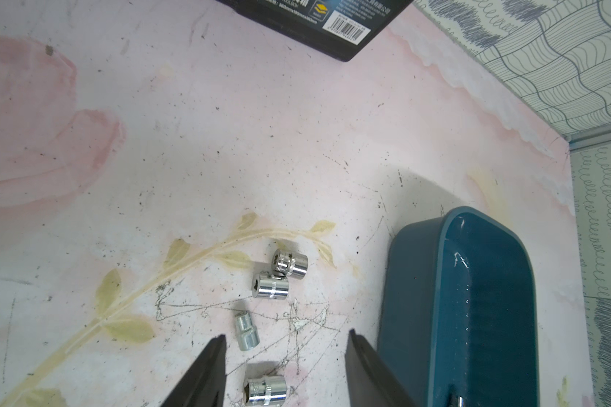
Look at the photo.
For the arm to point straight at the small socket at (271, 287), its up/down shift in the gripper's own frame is 45 mm down.
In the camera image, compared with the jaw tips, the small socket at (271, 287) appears higher.
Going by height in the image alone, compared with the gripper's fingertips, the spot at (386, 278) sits higher.
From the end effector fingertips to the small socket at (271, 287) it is 94 mm.
